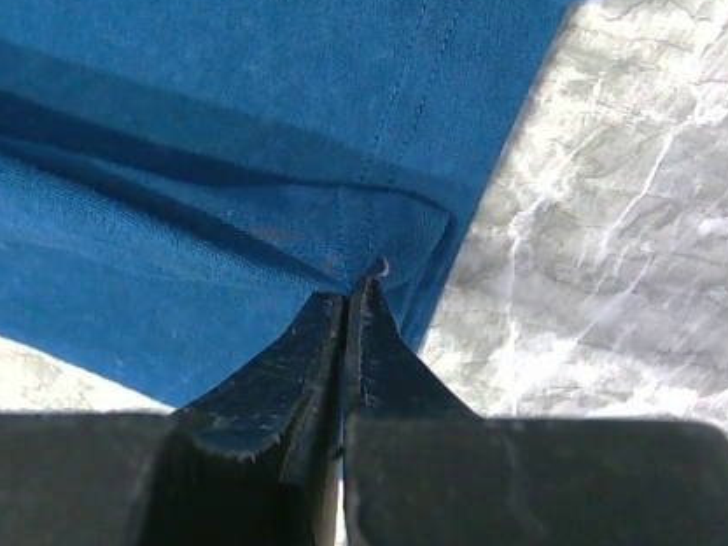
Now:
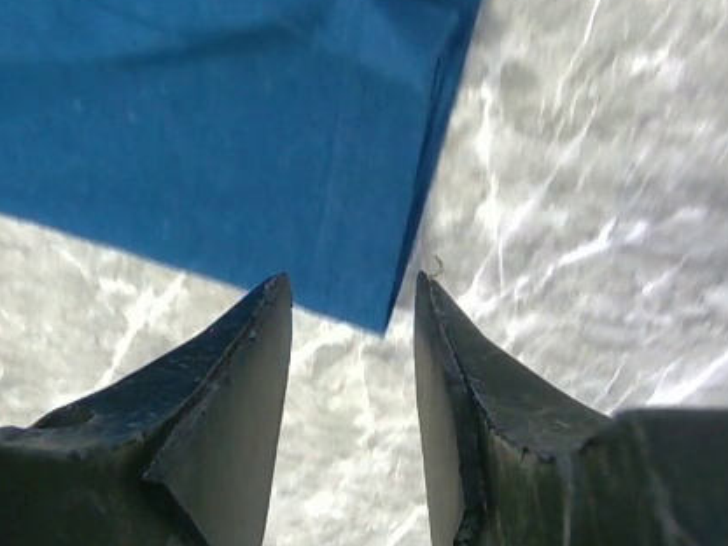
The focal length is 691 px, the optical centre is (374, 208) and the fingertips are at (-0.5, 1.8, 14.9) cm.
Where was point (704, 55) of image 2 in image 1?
out of view
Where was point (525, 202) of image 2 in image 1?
[550, 353]
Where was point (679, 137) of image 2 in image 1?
out of view
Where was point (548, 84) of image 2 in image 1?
[592, 233]
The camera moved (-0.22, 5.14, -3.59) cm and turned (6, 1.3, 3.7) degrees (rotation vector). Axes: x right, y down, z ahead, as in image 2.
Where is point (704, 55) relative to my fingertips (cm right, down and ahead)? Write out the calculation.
In image 1: out of view, so can't triangulate
Estimated depth ≈ 17.5 cm
Right of the camera = (x − centre x) × depth ÷ focal length = (704 − 374) × 17.5 ÷ 691 = 8.4 cm
Down from the camera = (y − centre y) × depth ÷ focal length = (55 − 208) × 17.5 ÷ 691 = -3.9 cm
Offset = (right, down, depth) − fingertips = (8.4, -3.9, 17.5) − (-0.5, 1.8, 14.9) = (8.9, -5.7, 2.6) cm
Between the fingers? no
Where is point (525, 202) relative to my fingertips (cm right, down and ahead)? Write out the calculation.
In image 1: (550, 353)
Lens distortion: small
Corrected for the turn = (550, 353) rotated by (-6, -1.3, -3.7) degrees = (549, 418)
Shift in y = 418 − 202 = 216 px
Pixels from centre = 418 − 208 = 210 px
Depth = (focal length × move down − pixels from centre × move ahead) ÷ shift = (691 × 5.14 − 210 × (-3.59)) ÷ 216 = (3551.74 − (-753.9)) ÷ 216 = 4305.64 ÷ 216 = 19.9 cm
Right of the camera = (x − centre x) × depth ÷ focal length = (525 − 374) × 19.9 ÷ 691 = 4.3 cm
Down from the camera = (y − centre y) × depth ÷ focal length = (202 − 208) × 19.9 ÷ 691 = -0.2 cm
Offset = (right, down, depth) − fingertips = (4.3, -0.2, 19.9) − (-0.5, 1.8, 14.9) = (4.8, -2.0, 5.0) cm
Between the fingers? no
